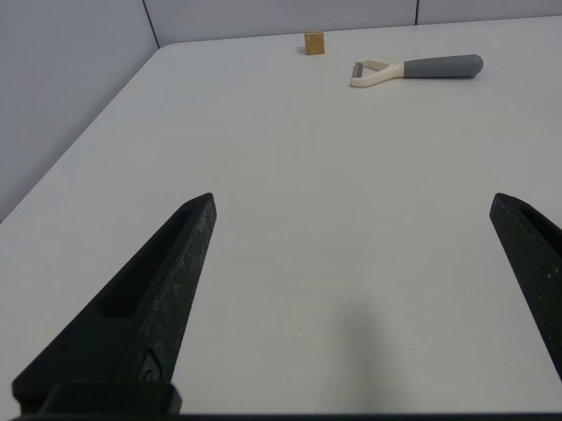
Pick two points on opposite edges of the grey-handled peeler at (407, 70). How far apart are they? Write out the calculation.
Physical size ≈ 13.9 cm
Opposite edges: (353, 73), (482, 67)
Size in pixels = sqrt((482 - 353)^2 + (73 - 67)^2) = 129 px
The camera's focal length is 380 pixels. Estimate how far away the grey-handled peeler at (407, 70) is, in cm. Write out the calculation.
Depth = focal length * physical size / size in pixels = 380 * 13.9 / 129 = 40.9 cm
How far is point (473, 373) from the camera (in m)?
0.17
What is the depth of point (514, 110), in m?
0.35
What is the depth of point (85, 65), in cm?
42.0
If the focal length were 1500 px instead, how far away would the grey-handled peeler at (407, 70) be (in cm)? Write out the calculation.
Depth = focal length * physical size / size in pixels = 1500 * 13.9 / 129 = 161.6 cm
